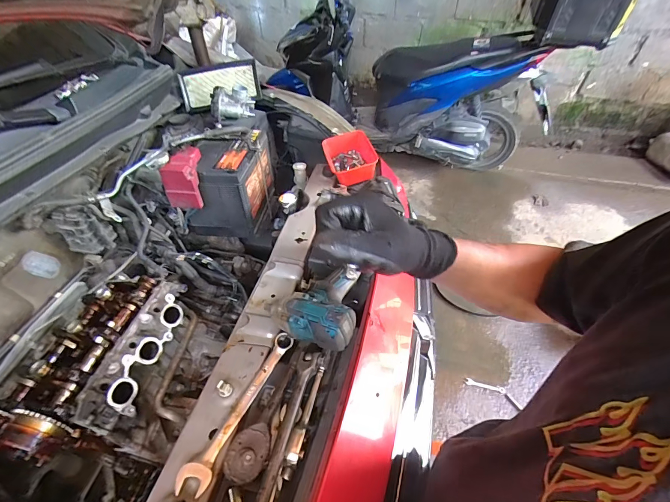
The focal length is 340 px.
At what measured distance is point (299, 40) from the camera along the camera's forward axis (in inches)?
76.72

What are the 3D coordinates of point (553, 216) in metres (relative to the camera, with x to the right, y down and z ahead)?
(1.250, -0.195, 1.965)

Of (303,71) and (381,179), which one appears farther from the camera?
(303,71)

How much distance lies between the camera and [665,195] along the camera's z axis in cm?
200.8

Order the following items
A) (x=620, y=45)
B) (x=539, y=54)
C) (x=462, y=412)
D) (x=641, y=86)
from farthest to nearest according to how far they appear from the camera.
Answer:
(x=641, y=86) > (x=620, y=45) > (x=539, y=54) > (x=462, y=412)

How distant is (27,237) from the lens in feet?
2.55

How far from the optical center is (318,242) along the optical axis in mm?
285

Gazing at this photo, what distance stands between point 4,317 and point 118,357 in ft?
1.12

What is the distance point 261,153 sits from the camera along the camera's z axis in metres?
0.93

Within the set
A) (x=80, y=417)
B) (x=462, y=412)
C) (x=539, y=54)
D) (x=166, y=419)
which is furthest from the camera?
(x=539, y=54)

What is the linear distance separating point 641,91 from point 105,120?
2755mm

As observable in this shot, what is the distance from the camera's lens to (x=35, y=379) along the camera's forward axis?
60.2 centimetres

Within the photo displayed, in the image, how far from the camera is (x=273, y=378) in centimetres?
49.8

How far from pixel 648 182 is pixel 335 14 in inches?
81.63

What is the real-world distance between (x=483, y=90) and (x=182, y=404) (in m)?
1.91

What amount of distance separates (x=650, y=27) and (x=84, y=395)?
2657mm

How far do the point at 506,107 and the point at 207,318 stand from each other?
206.7 cm

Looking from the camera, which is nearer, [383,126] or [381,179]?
[381,179]

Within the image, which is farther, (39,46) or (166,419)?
(39,46)

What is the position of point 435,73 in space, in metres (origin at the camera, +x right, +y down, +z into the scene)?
(0.518, -0.910, 1.763)

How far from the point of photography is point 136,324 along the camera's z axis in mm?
672

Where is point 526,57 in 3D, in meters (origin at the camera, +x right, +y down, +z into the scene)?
(0.855, -0.865, 1.530)

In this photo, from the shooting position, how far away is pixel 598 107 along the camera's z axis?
2.21 meters
